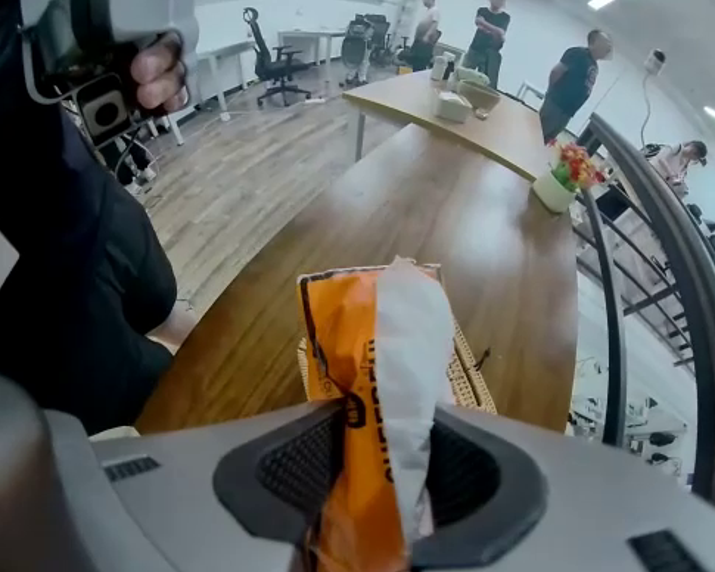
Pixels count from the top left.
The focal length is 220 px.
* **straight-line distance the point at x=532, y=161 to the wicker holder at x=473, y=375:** 0.858 meters
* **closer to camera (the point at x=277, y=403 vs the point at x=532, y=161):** the point at x=277, y=403
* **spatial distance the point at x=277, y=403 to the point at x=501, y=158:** 0.891 meters
